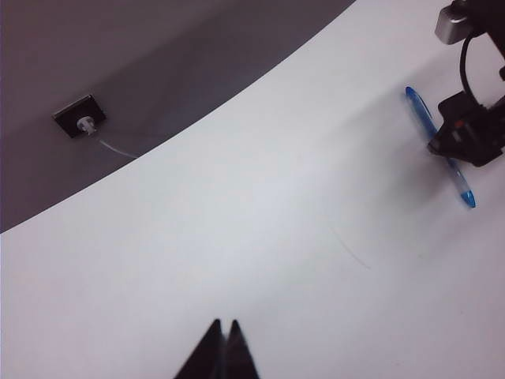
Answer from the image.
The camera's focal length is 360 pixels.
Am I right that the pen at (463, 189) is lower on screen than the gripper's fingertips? No.
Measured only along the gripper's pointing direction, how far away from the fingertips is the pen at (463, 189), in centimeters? Estimated 27.2 cm.
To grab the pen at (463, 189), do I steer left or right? The pen at (463, 189)? right.
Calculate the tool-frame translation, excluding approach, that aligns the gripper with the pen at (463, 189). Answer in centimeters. It's 22.3 cm right and 10.5 cm down.
